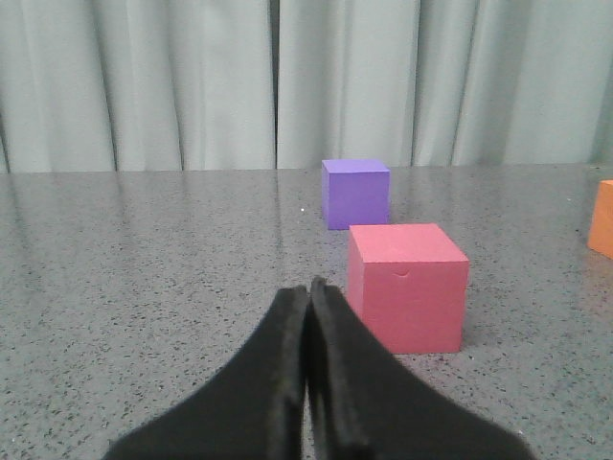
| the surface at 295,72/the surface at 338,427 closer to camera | surface at 338,427 |
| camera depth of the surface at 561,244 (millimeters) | 436 |
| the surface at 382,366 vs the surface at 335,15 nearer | surface at 382,366 |
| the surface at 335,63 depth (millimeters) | 685 |
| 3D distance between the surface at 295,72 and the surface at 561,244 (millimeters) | 412 |
